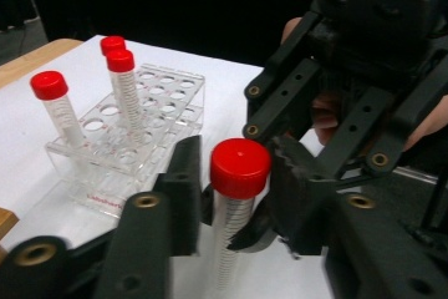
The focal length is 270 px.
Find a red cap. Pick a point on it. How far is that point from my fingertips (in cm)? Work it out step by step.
Where the fingertips would meet: at (234, 167), depth ≈ 11.4 cm
Red cap: at (239, 167), depth ≈ 8.4 cm
Forward = object depth − fingertip depth = 8.4 − 11.4 = -3.0 cm
Right of the fingertips ≈ -0.1 cm
Down from the fingertips ≈ -0.2 cm
Straight-line distance = √(forward² + right² + down²) = √((-3.0)² + (-0.1)² + (-0.2)²) = 3.0 cm
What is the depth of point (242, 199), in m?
0.09
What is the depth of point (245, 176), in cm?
8.2
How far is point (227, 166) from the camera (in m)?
0.08
